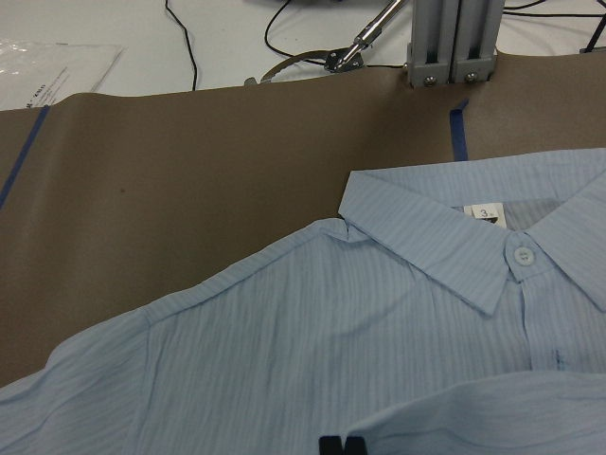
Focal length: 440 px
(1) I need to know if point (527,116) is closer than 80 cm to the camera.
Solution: yes
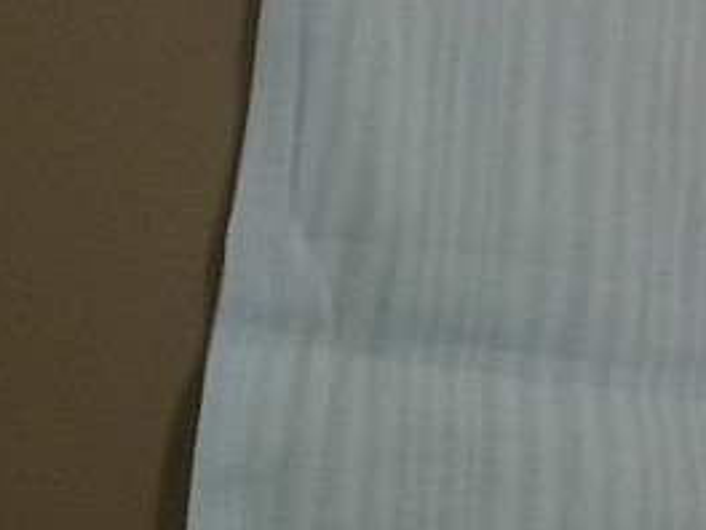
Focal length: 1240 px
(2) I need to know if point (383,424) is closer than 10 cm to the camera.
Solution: no
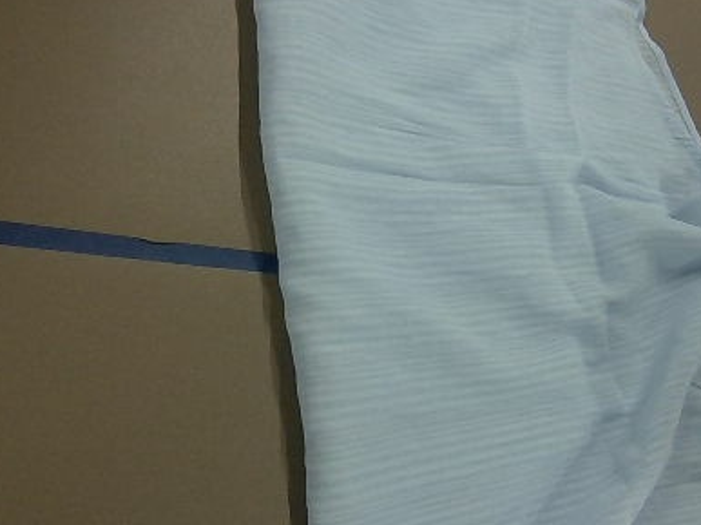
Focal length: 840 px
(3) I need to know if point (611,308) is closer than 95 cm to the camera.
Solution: yes
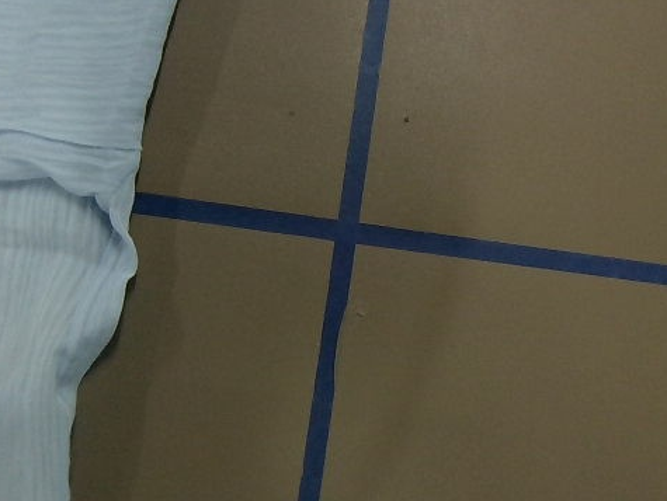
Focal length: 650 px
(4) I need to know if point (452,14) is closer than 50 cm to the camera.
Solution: yes
